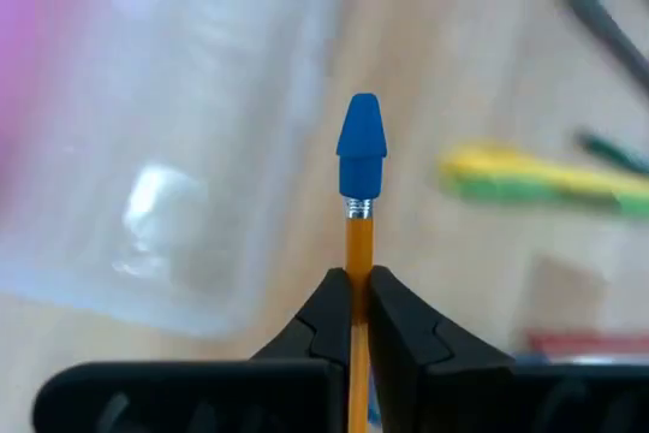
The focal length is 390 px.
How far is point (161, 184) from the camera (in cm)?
18.8
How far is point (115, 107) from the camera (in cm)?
18.7
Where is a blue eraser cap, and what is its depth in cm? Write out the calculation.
Location: (362, 148)
Endpoints: (361, 94), (361, 199)
Size in the image = 199 - 94 = 105 px
Real size: about 2.5 cm
Depth = focal length * real size / size in the image = 390 * 2.5 / 105 = 9.3 cm
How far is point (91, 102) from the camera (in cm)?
18.5
